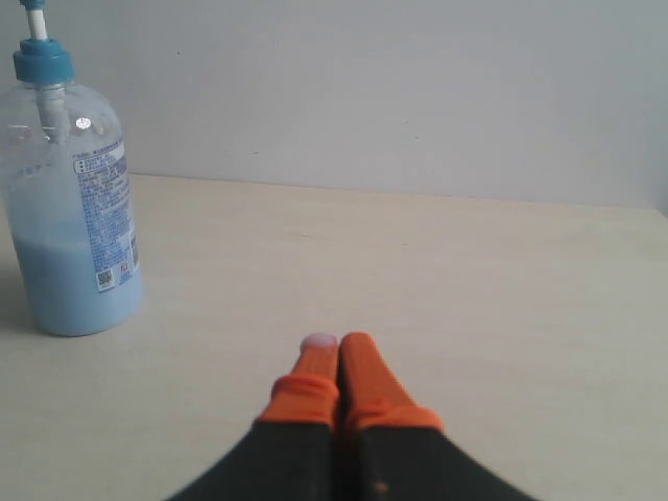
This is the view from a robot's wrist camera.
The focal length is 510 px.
Estimate depth: pixel (140,433).
A. 60 cm
B. 32 cm
C. 113 cm
D. 213 cm
B.
Estimate, in the real 3D scene, the distance from the bottle at (73,223) to pixel (139,410).
A. 25 cm
B. 49 cm
C. 13 cm
C.
Ranking the bottle at (73,223) and pixel (516,31) by distance from the camera, which comes out farther?
A. the bottle at (73,223)
B. pixel (516,31)
B.
please estimate depth for pixel (590,132)
A. 61 cm
B. 134 cm
A.
How far off is pixel (139,410) from whoever took this picture?
A. 33 cm
B. 71 cm
A.
Depth estimate for pixel (164,148), please.
A. 37 cm
B. 65 cm
B.
